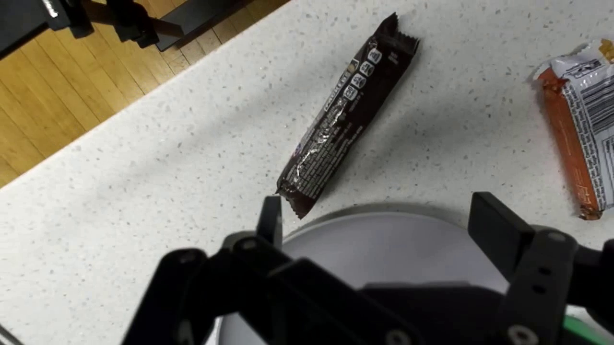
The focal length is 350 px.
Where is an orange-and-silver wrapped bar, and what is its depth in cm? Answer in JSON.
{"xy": [576, 139], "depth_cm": 22.9}
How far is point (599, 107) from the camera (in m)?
0.220
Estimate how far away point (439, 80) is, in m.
0.239
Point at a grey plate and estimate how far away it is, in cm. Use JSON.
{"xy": [393, 244], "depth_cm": 27.0}
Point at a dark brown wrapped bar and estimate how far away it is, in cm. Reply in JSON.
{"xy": [348, 115], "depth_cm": 21.8}
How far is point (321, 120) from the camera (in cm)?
22.3
